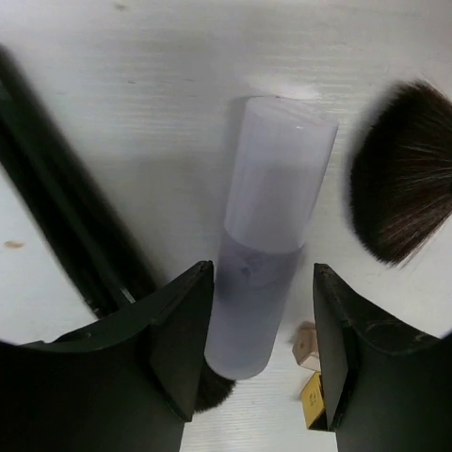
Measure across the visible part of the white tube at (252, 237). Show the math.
Real size ≈ 2.9 cm
Opposite edges: (223, 231), (301, 248)
Size in the image = √((301 − 223)² + (248 − 231)²) = 80 px
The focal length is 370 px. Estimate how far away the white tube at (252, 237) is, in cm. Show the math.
Depth = focal length × real size ÷ size in the image = 370 × 2.9 ÷ 80 = 13.4 cm
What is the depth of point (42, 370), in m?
0.046
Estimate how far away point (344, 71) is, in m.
0.126
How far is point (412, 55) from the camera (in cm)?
12.5
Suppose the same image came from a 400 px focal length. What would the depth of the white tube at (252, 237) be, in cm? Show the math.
Depth = focal length × real size ÷ size in the image = 400 × 2.9 ÷ 80 = 14.5 cm
